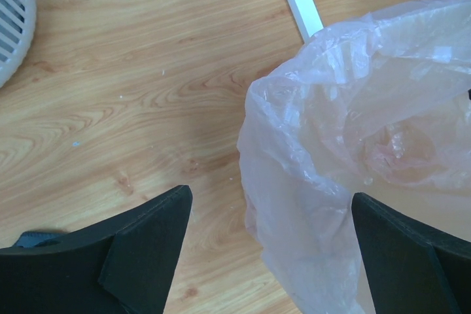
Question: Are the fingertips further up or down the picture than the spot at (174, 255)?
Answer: up

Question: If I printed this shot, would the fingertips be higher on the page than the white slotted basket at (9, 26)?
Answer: no

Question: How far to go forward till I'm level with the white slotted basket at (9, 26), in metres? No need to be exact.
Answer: 0.21 metres

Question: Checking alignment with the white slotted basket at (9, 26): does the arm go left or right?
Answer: left

